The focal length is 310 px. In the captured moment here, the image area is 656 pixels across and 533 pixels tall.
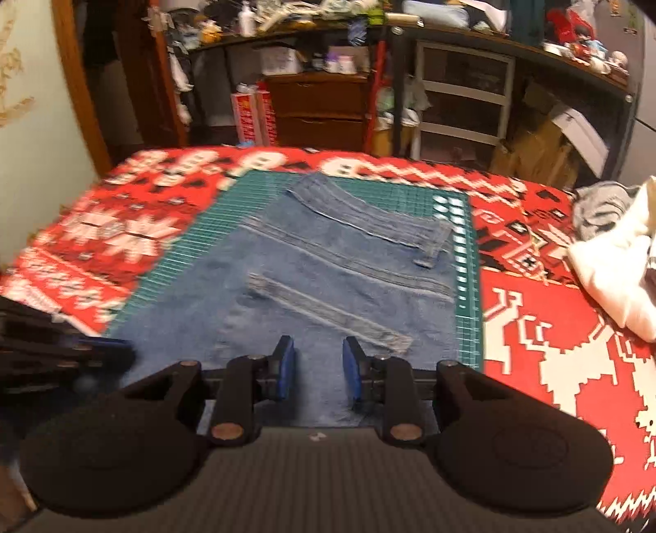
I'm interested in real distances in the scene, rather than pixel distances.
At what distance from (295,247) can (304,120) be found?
4.233ft

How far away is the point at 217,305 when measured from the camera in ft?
0.69

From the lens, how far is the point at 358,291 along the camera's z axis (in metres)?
0.21

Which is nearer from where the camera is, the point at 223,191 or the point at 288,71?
the point at 223,191

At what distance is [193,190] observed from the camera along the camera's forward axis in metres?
0.39

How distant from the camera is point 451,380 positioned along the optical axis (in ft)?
0.24

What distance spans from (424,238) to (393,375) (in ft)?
0.57

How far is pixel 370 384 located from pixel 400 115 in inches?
44.92

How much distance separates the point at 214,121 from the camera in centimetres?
193.4

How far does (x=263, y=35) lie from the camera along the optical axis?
3.580ft

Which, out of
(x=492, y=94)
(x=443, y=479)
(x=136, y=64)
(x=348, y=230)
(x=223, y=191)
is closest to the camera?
(x=443, y=479)

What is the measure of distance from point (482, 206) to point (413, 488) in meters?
0.35

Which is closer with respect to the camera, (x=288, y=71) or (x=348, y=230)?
(x=348, y=230)

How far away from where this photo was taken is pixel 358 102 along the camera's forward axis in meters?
1.16

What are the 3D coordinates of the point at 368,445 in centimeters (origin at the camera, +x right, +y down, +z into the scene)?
(1.0, 3.4, 5.1)

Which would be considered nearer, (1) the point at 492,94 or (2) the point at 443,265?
(2) the point at 443,265

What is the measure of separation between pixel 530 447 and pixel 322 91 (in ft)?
4.61

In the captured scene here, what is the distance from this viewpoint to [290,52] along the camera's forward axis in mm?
1128

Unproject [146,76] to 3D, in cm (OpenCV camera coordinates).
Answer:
(-121.7, -137.9, 160.8)

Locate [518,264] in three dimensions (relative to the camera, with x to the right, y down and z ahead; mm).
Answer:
(190, -4, 241)

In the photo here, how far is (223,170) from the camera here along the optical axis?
42.2 cm

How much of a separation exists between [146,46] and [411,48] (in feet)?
5.64

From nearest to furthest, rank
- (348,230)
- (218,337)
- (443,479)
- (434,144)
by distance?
(443,479) < (218,337) < (348,230) < (434,144)
